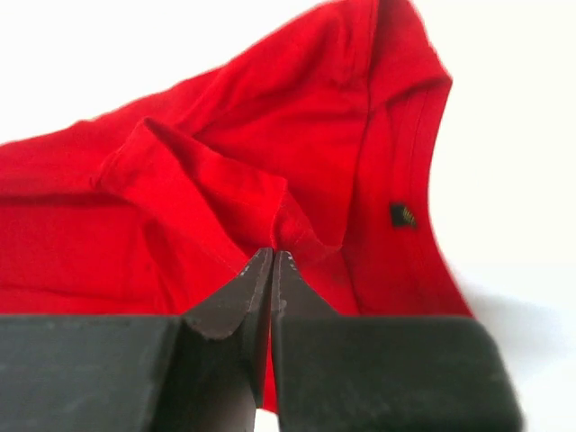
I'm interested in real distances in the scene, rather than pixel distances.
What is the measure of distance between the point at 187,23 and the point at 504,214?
26.3 cm

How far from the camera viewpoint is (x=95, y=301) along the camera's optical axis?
0.334 metres

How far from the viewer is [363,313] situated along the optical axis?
9.30 inches

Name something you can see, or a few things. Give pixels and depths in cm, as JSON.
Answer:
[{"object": "cloth", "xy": [270, 153], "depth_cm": 25.7}]

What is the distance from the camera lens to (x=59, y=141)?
324 millimetres

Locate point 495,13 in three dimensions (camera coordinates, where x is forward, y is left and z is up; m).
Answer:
(0.193, -0.115, 0.116)

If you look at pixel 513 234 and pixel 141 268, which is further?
pixel 141 268

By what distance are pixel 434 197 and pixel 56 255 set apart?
359 millimetres

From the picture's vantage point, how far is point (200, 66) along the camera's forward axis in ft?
0.892

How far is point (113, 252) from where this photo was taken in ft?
1.079

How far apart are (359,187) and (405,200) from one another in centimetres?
3.1

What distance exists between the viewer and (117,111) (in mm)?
307

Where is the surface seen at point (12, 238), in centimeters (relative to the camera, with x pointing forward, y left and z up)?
(37.8, 30.0, -1.8)

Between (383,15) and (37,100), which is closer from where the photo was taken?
(383,15)

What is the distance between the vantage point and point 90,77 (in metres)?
0.321

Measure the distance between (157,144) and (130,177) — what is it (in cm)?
3.7

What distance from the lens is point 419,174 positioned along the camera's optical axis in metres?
0.217
